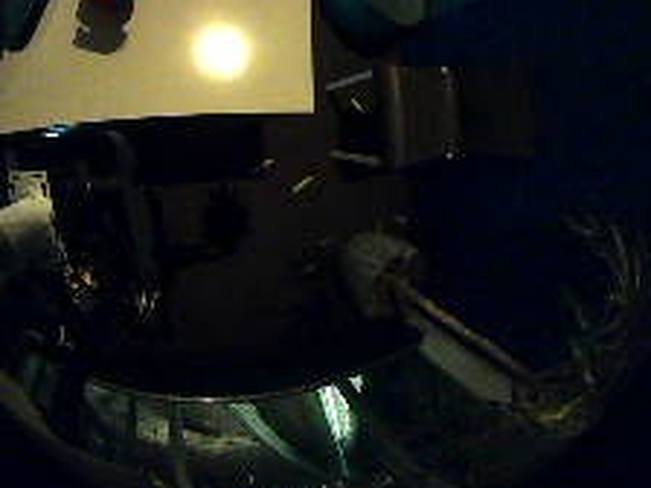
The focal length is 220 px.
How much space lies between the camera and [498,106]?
2.608 feet

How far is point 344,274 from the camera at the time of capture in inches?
58.39

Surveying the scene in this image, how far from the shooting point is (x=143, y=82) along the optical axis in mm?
172

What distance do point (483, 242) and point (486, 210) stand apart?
23.4 cm

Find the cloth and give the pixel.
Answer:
[13, 10]

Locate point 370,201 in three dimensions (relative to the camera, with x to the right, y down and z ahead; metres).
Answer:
(0.330, -0.291, 1.576)

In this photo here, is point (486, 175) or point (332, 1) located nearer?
point (332, 1)

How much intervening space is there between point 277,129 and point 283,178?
0.950ft

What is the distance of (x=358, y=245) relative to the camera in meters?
1.361

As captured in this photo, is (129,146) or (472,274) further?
(472,274)

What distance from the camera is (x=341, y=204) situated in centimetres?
147.2

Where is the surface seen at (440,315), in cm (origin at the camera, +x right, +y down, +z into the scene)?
(56.5, 39.7, 108.8)

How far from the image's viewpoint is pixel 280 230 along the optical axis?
1.365 meters

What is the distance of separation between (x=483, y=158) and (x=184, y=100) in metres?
1.468

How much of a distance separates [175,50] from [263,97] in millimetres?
145

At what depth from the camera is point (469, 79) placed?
32.91 inches

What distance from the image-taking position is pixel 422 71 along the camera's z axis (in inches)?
27.61

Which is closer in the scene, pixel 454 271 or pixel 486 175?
pixel 486 175
